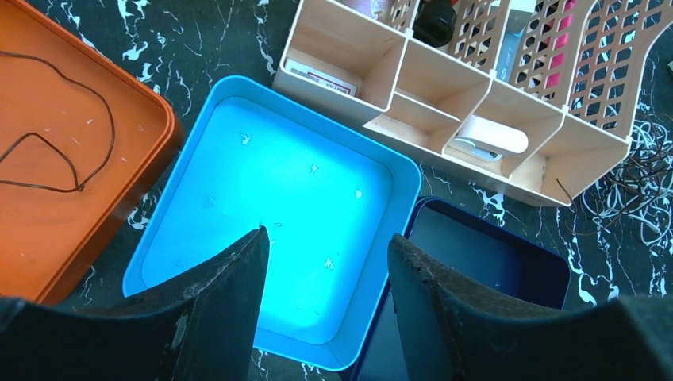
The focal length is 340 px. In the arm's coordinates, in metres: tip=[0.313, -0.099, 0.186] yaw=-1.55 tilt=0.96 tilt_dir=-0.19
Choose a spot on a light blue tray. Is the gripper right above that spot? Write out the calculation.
Light blue tray: pixel (276, 170)
Going straight down, the gripper lands at: (272, 222)
Error right in the picture ≈ 0.003 m
Error up in the picture ≈ 0.048 m
Picture right, in the arm's axes = (cos(yaw), sin(yaw)) = (cos(-1.55), sin(-1.55)) = (0.021, -1.000)
Picture up, in the arm's axes = (-sin(yaw), cos(yaw)) = (1.000, 0.021)
Move = error right × picture right + error up × picture up = 0.003 × (0.021, -1.000) + 0.048 × (1.000, 0.021) = (0.048, -0.002) m
Goal = tip + move = (0.313, -0.099) + (0.048, -0.002) = (0.361, -0.101) m
Length of the move = √(0.048² + (-0.002)²) = 0.048 m
Lined up (within 0.02 m)? 0.048 ≥ 0.02, so no
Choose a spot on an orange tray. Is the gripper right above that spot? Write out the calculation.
Orange tray: pixel (59, 226)
Going straight down, the gripper lands at: (272, 222)
Error right in the picture ≈ -0.165 m
Error up in the picture ≈ -0.003 m
Picture right, in the arm's axes = (cos(yaw), sin(yaw)) = (cos(-1.55), sin(-1.55)) = (0.021, -1.000)
Picture up, in the arm's axes = (-sin(yaw), cos(yaw)) = (1.000, 0.021)
Move = error right × picture right + error up × picture up = -0.165 × (0.021, -1.000) + (-0.003) × (1.000, 0.021) = (-0.006, 0.165) m
Goal = tip + move = (0.313, -0.099) + (-0.006, 0.165) = (0.307, 0.066) m
Length of the move = √((-0.006)² + 0.165²) = 0.165 m
Lined up (within 0.02 m)? 0.165 ≥ 0.02, so no
